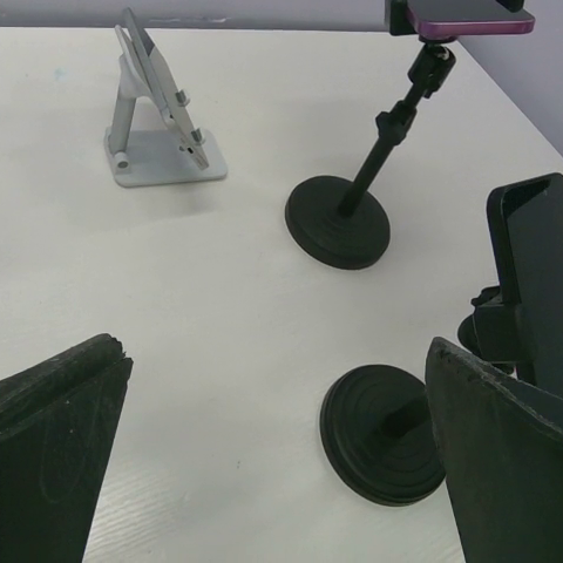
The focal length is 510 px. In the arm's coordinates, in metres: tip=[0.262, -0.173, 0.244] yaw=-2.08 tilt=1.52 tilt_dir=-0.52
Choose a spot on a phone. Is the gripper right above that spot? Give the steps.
Phone: at (543, 270)
Going straight down, the gripper lands at: (172, 512)
Error right in the picture ≈ 0.128 m
Error up in the picture ≈ 0.068 m
Picture right, in the arm's axes = (cos(yaw), sin(yaw)) = (cos(-2.08), sin(-2.08)) = (-0.487, -0.873)
Picture up, in the arm's axes = (-sin(yaw), cos(yaw)) = (0.873, -0.487)
Move = error right * picture right + error up * picture up = 0.128 * (-0.487, -0.873) + 0.068 * (0.873, -0.487) = (-0.003, -0.145) m
Goal = tip + move = (0.262, -0.173) + (-0.003, -0.145) = (0.259, -0.318) m
Length of the move = sqrt((-0.003)^2 + (-0.145)^2) = 0.145 m
Lined up (within 0.02 m)? 0.145 >= 0.02, so no
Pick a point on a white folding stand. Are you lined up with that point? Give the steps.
White folding stand: at (153, 157)
Going straight down, the gripper lands at: (172, 512)
Error right in the picture ≈ -0.066 m
Error up in the picture ≈ 0.307 m
Picture right, in the arm's axes = (cos(yaw), sin(yaw)) = (cos(-2.08), sin(-2.08)) = (-0.487, -0.873)
Picture up, in the arm's axes = (-sin(yaw), cos(yaw)) = (0.873, -0.487)
Move = error right * picture right + error up * picture up = -0.066 * (-0.487, -0.873) + 0.307 * (0.873, -0.487) = (0.300, -0.092) m
Goal = tip + move = (0.262, -0.173) + (0.300, -0.092) = (0.562, -0.265) m
Length of the move = sqrt(0.300^2 + (-0.092)^2) = 0.314 m
Lined up (within 0.02 m)? 0.314 >= 0.02, so no
